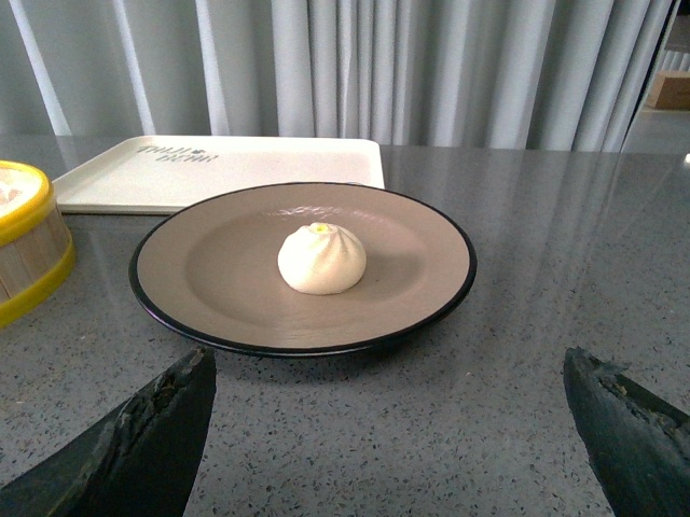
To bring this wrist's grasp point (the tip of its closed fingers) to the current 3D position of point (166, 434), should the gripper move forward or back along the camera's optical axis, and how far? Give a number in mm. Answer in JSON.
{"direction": "back", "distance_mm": 22}

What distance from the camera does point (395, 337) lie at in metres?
0.21

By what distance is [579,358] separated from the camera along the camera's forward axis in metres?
0.09

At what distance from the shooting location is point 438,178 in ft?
1.82

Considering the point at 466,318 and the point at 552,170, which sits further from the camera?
the point at 552,170

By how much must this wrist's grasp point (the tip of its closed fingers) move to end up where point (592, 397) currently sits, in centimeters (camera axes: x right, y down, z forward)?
(4.3, 0.5, -1.2)

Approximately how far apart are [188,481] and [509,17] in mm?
710

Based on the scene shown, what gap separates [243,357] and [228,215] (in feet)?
0.43

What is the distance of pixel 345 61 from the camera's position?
0.63m

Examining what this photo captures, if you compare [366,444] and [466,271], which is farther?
[466,271]

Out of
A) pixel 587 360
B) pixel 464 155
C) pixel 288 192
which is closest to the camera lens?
pixel 587 360

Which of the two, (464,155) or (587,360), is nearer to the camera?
(587,360)

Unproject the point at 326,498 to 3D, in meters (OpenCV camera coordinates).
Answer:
(-0.008, 0.103, 0.187)

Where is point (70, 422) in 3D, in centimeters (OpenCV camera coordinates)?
(-14.3, 8.3, 22.1)

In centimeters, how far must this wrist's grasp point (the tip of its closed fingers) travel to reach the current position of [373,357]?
16.8

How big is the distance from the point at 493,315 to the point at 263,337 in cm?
17.0

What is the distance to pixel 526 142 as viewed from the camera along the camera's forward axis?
703 millimetres

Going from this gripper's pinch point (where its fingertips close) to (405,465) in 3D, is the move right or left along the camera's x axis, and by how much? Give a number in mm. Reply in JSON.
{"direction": "right", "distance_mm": 21}

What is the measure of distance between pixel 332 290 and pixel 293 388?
0.227 feet

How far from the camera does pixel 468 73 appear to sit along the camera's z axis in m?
0.64

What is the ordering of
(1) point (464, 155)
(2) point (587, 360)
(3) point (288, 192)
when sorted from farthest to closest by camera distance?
(1) point (464, 155)
(3) point (288, 192)
(2) point (587, 360)

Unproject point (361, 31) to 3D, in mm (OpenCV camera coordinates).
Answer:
(23, -332, 610)

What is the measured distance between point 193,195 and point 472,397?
387 mm

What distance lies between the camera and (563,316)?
0.30 m

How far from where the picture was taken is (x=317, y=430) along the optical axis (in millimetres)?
217

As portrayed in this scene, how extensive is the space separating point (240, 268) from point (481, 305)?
0.18 meters

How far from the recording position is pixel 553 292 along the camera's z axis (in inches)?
12.97
